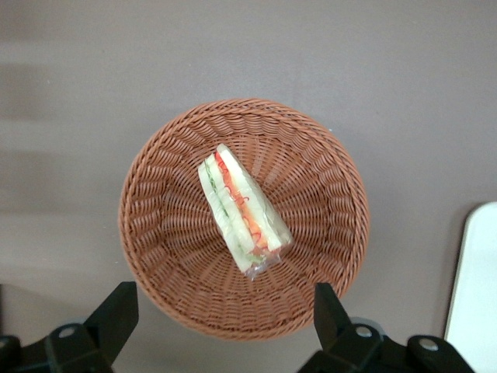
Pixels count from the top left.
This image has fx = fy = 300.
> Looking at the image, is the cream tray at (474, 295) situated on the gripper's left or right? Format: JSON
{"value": "right"}
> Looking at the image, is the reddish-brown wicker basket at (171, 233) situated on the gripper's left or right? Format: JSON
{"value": "left"}
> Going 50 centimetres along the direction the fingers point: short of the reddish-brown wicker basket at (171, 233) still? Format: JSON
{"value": false}
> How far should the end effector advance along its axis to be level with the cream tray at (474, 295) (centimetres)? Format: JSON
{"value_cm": 22.6}
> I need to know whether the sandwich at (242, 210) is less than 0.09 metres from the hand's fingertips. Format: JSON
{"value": false}
